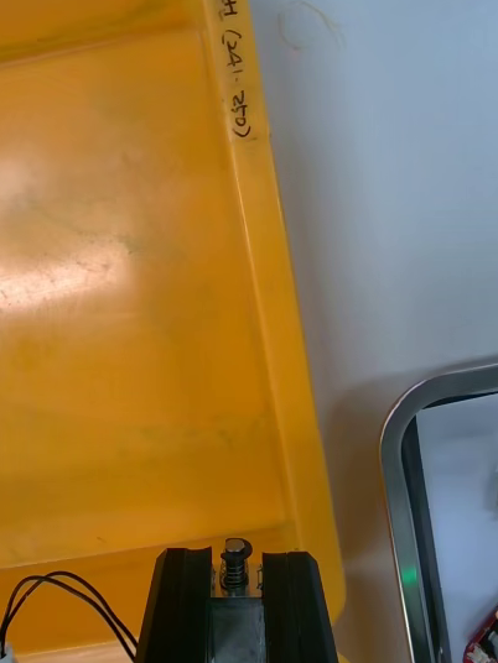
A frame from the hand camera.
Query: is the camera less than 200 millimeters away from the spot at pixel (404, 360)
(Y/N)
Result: N
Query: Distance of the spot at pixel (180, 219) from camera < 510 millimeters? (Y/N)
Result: Y
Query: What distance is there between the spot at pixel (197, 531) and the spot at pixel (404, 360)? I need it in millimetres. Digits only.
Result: 150
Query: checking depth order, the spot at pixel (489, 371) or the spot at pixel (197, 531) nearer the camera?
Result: spot at pixel (489, 371)
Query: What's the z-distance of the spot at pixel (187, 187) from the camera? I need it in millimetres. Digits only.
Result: 249
